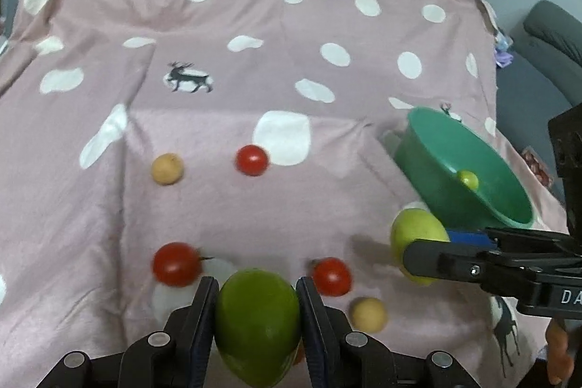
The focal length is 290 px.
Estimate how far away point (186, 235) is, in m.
0.21
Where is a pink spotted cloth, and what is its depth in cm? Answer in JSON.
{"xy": [26, 216], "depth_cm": 18.2}
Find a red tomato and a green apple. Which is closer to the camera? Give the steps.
Red tomato: pixel (175, 265), depth ~ 17.1 cm
Green apple: pixel (413, 224), depth ~ 14.3 cm
Compare the depths: 14.3 < 17.1
Answer: green apple
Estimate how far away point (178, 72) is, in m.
0.38
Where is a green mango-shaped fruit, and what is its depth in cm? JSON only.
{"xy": [256, 305], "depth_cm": 9.5}
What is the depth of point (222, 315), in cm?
9.7
